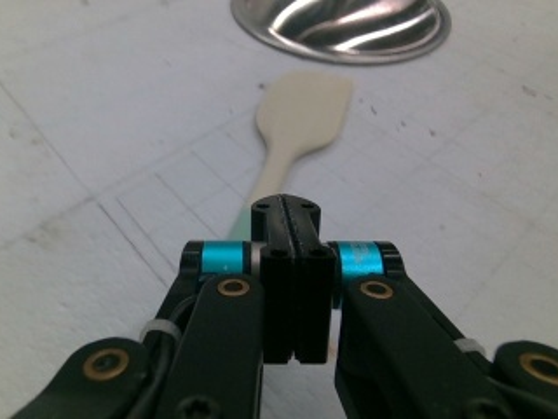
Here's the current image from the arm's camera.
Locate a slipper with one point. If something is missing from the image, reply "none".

none

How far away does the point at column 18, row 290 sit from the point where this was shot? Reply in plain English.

4.8 inches or so.

